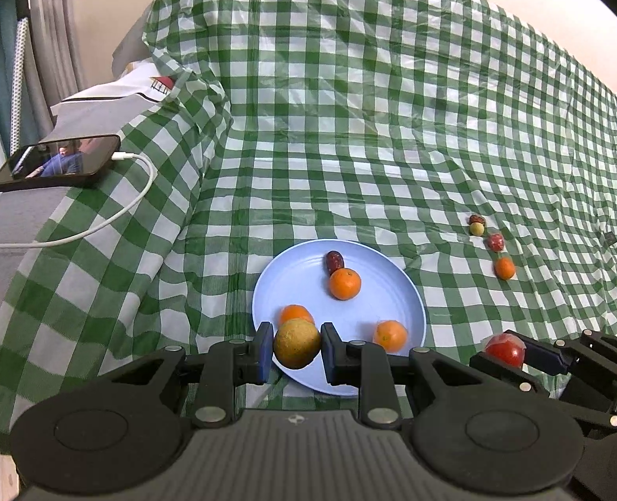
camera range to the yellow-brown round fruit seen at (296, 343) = 0.121 m
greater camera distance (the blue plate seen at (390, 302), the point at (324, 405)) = The blue plate seen at (390, 302)
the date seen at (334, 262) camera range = 0.363 m
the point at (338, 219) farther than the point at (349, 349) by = 0.339 m
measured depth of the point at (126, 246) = 0.242 m
